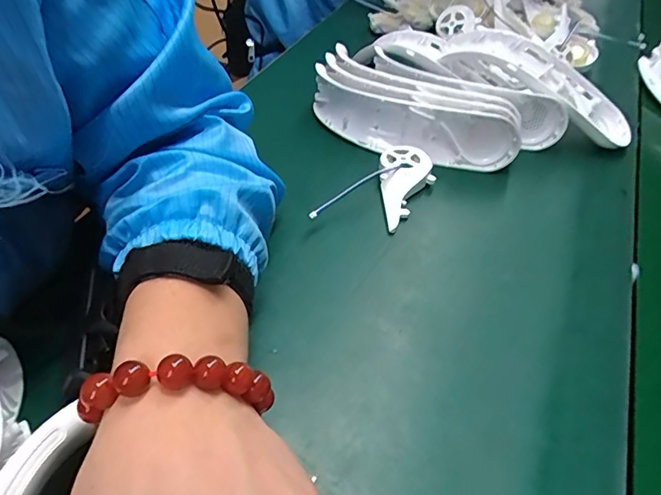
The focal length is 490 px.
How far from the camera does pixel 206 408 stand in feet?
0.642

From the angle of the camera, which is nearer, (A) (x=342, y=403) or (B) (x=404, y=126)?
(A) (x=342, y=403)

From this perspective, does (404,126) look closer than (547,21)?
Yes

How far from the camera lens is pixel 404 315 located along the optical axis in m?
0.326

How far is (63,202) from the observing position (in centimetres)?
32.1

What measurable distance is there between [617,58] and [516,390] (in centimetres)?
49.3

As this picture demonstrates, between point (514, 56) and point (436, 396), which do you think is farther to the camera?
point (514, 56)

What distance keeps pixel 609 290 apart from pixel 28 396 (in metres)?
0.383

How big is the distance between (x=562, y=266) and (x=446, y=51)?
25.7cm

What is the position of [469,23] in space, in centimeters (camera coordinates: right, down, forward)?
(15.6, -25.2, 55.4)

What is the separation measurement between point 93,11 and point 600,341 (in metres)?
0.347

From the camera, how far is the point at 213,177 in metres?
0.285

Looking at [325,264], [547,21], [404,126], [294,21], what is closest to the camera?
[325,264]

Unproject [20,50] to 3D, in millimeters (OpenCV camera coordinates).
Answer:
(-117, -74, 185)

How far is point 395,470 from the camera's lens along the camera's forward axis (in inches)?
10.21

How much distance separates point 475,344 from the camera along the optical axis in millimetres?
316

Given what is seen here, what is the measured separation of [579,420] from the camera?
0.910 feet

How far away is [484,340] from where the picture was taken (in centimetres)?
31.9

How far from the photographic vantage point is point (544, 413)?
0.283 m

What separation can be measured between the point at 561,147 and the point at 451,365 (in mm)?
284

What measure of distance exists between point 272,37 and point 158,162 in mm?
633

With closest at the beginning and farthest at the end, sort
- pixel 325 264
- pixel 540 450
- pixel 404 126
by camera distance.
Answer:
pixel 540 450, pixel 325 264, pixel 404 126

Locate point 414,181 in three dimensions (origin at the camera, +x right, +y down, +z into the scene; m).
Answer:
(0.070, -0.055, 0.408)
